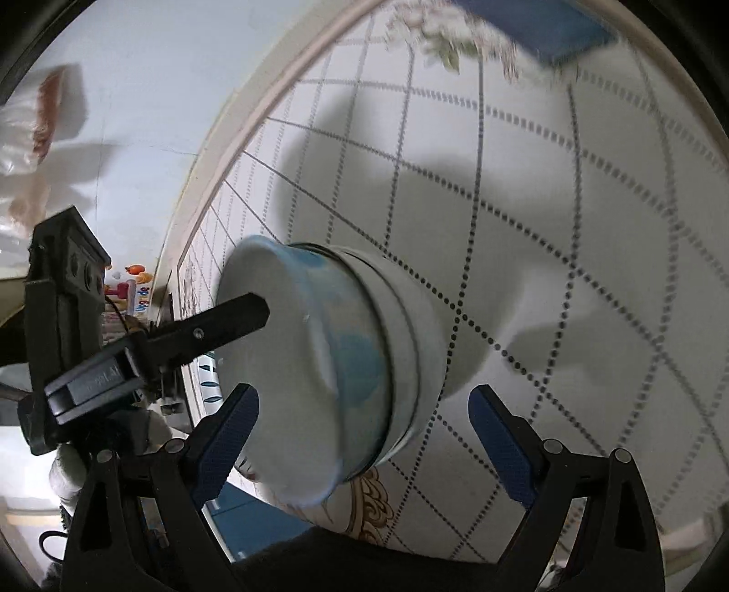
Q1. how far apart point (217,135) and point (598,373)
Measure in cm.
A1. 50.6 centimeters

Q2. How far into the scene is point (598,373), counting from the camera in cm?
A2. 9.7 centimeters

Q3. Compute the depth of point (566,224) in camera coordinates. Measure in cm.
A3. 10.5 centimeters

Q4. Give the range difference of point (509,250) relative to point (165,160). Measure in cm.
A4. -20.8 centimeters

